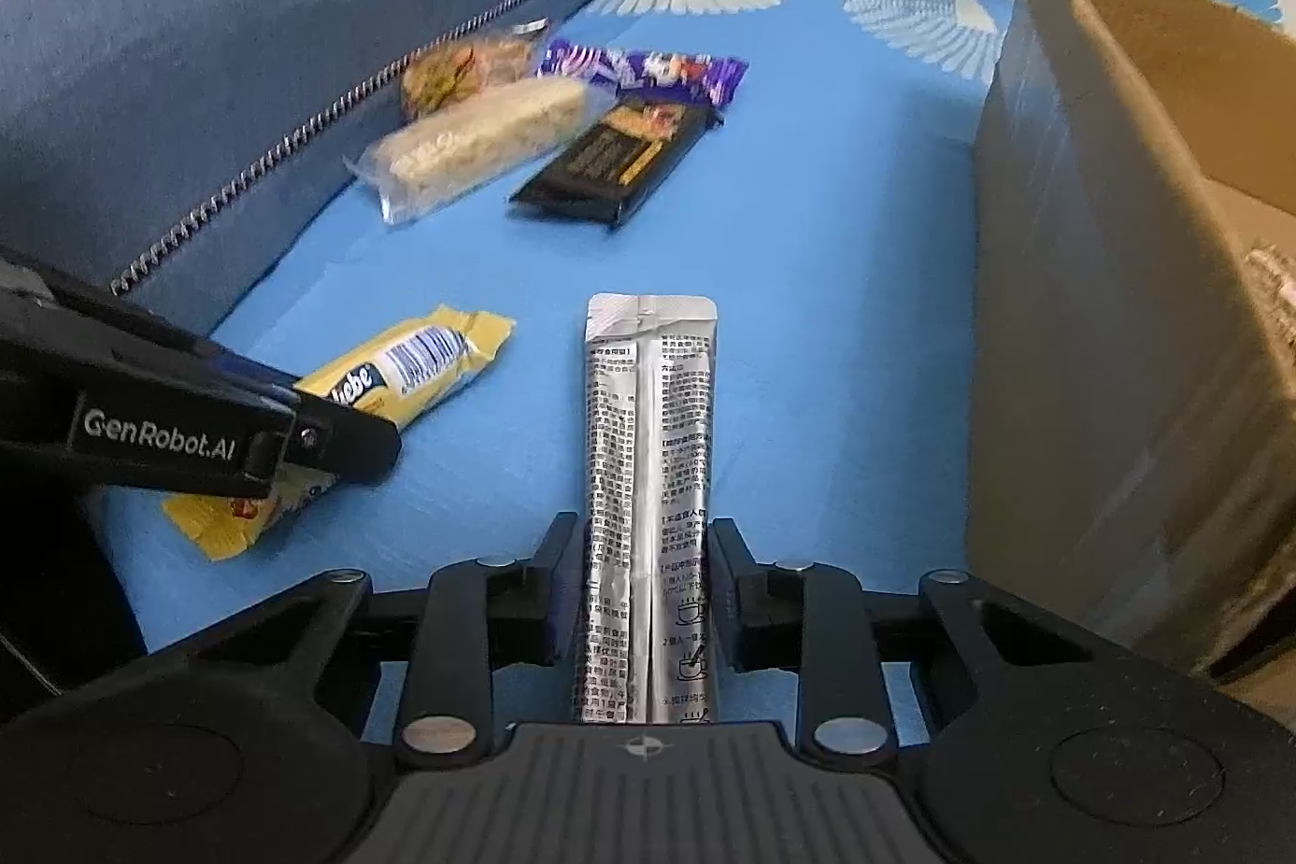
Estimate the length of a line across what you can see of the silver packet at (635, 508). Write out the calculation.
Actual size ≈ 2.6 cm
Edges: (586, 508), (707, 508)
Size in pixels = 707 - 586 = 121 px
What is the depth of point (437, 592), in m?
0.086
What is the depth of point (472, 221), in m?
0.300
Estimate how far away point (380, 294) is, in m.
0.265
